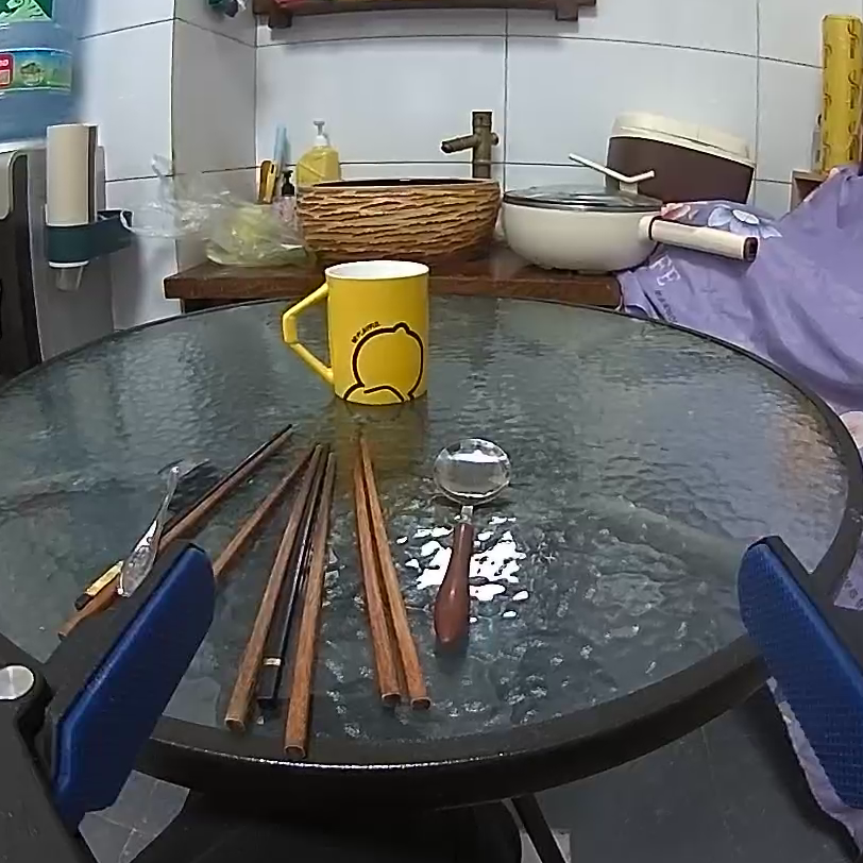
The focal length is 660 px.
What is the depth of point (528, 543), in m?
0.341
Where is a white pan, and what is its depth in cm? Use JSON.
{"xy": [568, 231], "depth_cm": 104.1}
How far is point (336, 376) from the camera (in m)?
0.537
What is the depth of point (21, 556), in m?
0.291
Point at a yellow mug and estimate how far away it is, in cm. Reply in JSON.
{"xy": [378, 303], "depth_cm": 50.7}
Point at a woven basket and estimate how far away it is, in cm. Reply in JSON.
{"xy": [413, 221], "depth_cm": 107.8}
